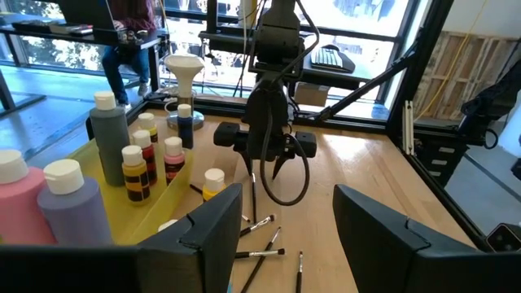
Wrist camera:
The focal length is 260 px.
> Stretching a string straight from the camera to each, which of the purple bottle located at (69,198) or the grey bottle located at (107,114) needs less string?
(A) the grey bottle
(B) the purple bottle
(B)
> To line up the gripper with the purple bottle located at (69,198), which way, right or left, should the purple bottle located at (69,198) be moved in the camera's view?
(A) left
(B) right
(B)
> With only the camera's flash lighting them and equally reflective surfaces, which should I tell someone will look dimmer, the grey bottle located at (107,114) or the purple bottle located at (69,198)?
(A) the grey bottle
(B) the purple bottle
(A)
